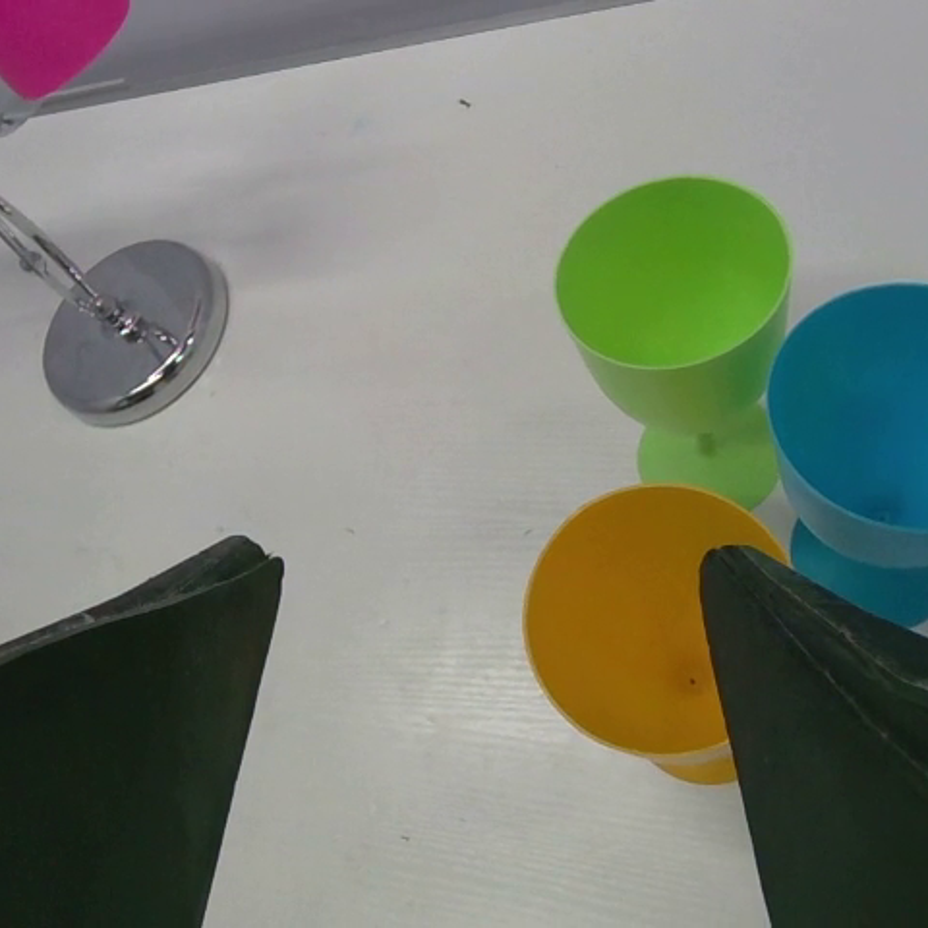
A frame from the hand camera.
Suppose a straight sweep across the picture passes the blue cup at (919, 401) and then the orange cup at (611, 600). Does it end on the left or right side?
Left

Compared with the left side of the image, does the right side show more or less of the green cup at (673, 265)?
More

Which way, left or right in the image, would the blue cup at (919, 401) be shoved if the orange cup at (611, 600) were pushed straight into it?
Right

In the camera's view, would moving the gripper a little to the right bring it sideways nearer to the green cup at (673, 265)?
Yes

